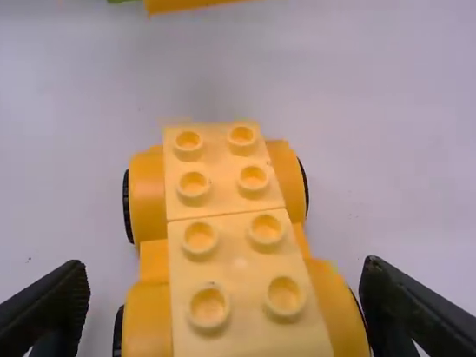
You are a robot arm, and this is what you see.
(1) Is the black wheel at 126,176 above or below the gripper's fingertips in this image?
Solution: above
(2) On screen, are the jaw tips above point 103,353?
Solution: yes
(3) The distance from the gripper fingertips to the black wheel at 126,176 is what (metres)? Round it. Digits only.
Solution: 0.05
